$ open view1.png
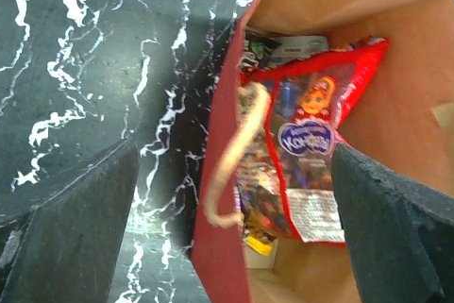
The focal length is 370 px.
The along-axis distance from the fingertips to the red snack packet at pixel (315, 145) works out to 10.5 centimetres.
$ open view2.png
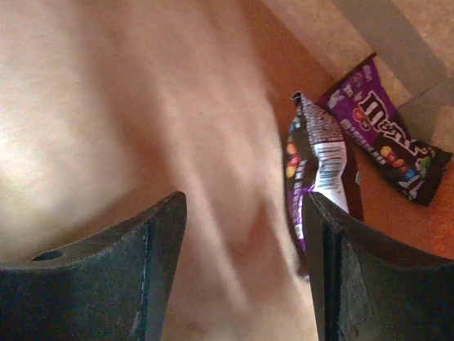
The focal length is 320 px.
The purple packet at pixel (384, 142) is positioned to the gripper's right.
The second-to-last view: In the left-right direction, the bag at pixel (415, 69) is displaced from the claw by 14.8 centimetres to the right.
